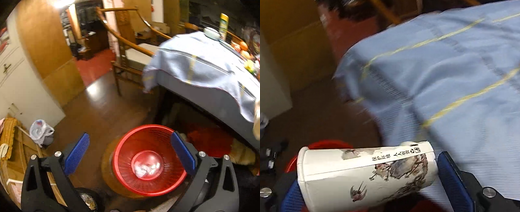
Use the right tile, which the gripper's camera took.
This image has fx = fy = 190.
The depth at pixel column 502, row 8 is 18 inches.
In the comparison between the printed paper cup at column 367, row 180 and the blue cloth at column 484, row 81, the closer to the camera is the printed paper cup.
Measured from the camera, the farther of pixel column 331, row 89 and pixel column 461, row 152 is pixel column 331, row 89.
Depth comparison of pixel column 507, row 33 and pixel column 320, row 161: the farther is pixel column 507, row 33.
From the blue cloth at column 484, row 81 to pixel column 320, row 161 it is 10 inches.
The camera is separated from pixel column 392, row 168 by 4 inches.
Taking depth into account, the printed paper cup at column 367, row 180 and pixel column 461, row 152 are 5 inches apart.
